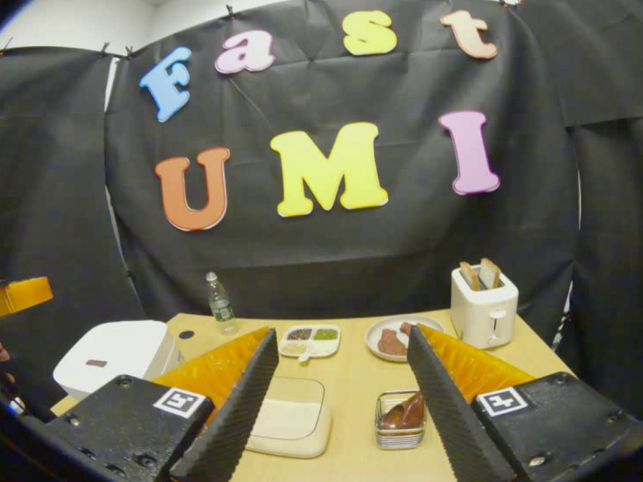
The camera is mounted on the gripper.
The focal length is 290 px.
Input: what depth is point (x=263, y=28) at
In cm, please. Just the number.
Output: 77.5
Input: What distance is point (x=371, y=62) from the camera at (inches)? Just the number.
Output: 30.7
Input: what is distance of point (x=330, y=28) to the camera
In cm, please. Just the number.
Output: 76.5
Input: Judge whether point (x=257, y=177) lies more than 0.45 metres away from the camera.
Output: Yep.
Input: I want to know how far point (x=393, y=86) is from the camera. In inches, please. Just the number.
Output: 31.3
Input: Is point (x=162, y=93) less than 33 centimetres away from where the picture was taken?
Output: Nope.
